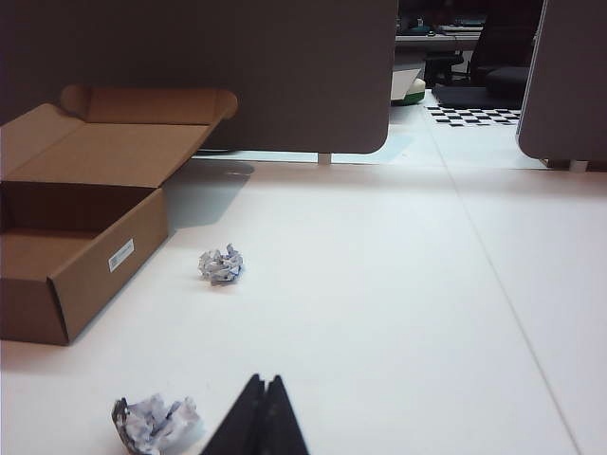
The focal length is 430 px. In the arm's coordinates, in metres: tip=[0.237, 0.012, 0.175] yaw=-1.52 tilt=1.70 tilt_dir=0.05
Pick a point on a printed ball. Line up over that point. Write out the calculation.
Printed ball: pixel (157, 423)
Spot straight below the gripper: below the image
Error right in the image ≈ -0.084 m
Error up in the image ≈ 0.116 m
Image right, in the arm's axes = (cos(yaw), sin(yaw)) = (cos(-1.52), sin(-1.52)) = (0.051, -0.999)
Image up, in the arm's axes = (-sin(yaw), cos(yaw)) = (0.999, 0.051)
Move = error right × image right + error up × image up = -0.084 × (0.051, -0.999) + 0.116 × (0.999, 0.051) = (0.112, 0.090) m
Goal = tip + move = (0.237, 0.012) + (0.112, 0.090) = (0.349, 0.102) m
Length of the move = √(0.112² + 0.090²) = 0.144 m
Already lined up (within 0.02 m)? 0.144 ≥ 0.02, so no
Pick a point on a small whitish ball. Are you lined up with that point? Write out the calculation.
Small whitish ball: pixel (220, 264)
Spot straight below the gripper: below the image
Error right in the image ≈ -0.081 m
Error up in the image ≈ 0.285 m
Image right, in the arm's axes = (cos(yaw), sin(yaw)) = (cos(-1.52), sin(-1.52)) = (0.051, -0.999)
Image up, in the arm's axes = (-sin(yaw), cos(yaw)) = (0.999, 0.051)
Move = error right × image right + error up × image up = -0.081 × (0.051, -0.999) + 0.285 × (0.999, 0.051) = (0.281, 0.095) m
Goal = tip + move = (0.237, 0.012) + (0.281, 0.095) = (0.518, 0.107) m
Length of the move = √(0.281² + 0.095²) = 0.297 m
Lined up (within 0.02 m)? 0.297 ≥ 0.02, so no
